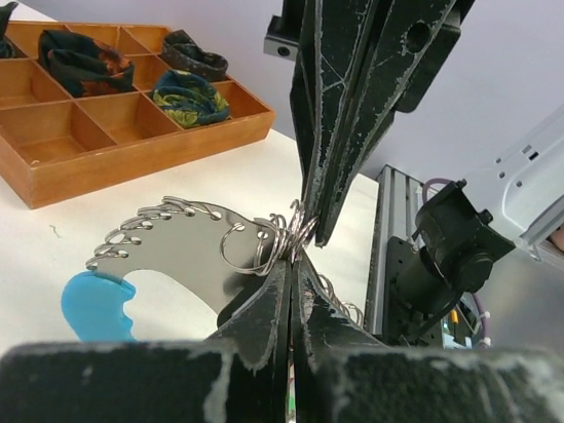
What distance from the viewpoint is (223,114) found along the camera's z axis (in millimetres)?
515

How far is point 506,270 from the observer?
0.609 meters

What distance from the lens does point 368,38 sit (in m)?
0.129

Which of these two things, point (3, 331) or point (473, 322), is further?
point (473, 322)

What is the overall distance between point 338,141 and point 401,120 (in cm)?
57.2

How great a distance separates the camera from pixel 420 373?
32 millimetres

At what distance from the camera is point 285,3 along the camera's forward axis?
177 millimetres

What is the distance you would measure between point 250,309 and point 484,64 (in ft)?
2.062

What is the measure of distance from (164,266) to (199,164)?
0.363m

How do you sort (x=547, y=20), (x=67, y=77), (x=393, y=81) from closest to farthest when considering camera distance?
(x=393, y=81) < (x=67, y=77) < (x=547, y=20)

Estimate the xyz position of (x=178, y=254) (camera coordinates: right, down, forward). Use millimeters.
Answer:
(-43, 18, 167)

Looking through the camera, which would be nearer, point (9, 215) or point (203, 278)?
point (203, 278)

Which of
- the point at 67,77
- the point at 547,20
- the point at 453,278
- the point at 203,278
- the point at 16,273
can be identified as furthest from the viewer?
the point at 547,20

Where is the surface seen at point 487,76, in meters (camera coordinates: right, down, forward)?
(0.312, -0.205, 0.594)

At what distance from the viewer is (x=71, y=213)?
1.266ft

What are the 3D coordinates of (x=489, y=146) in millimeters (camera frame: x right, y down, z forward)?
(347, -109, 653)

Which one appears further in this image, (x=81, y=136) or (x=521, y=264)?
(x=521, y=264)

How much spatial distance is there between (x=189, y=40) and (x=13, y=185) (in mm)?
342

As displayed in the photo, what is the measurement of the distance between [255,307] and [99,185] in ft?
1.205

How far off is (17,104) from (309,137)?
1.430ft

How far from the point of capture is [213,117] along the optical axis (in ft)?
1.645

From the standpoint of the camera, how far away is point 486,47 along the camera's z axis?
1.879ft

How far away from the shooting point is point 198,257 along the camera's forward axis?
17.2 centimetres
